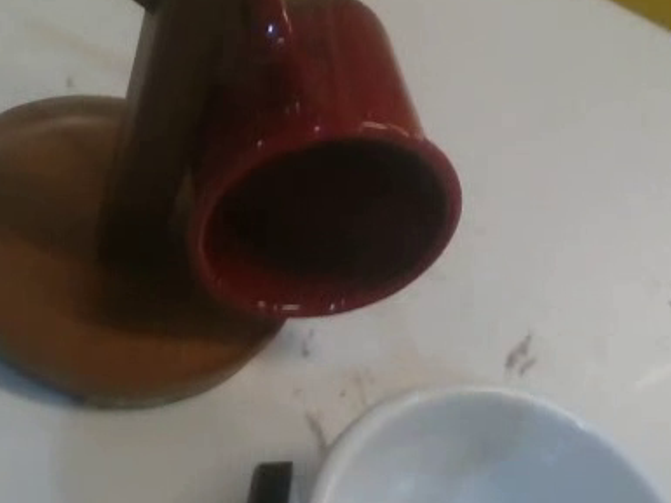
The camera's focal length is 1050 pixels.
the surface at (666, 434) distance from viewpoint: 47.7 centimetres
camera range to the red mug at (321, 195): 43.2 centimetres
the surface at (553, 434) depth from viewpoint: 38.4 centimetres
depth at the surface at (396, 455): 36.9 centimetres
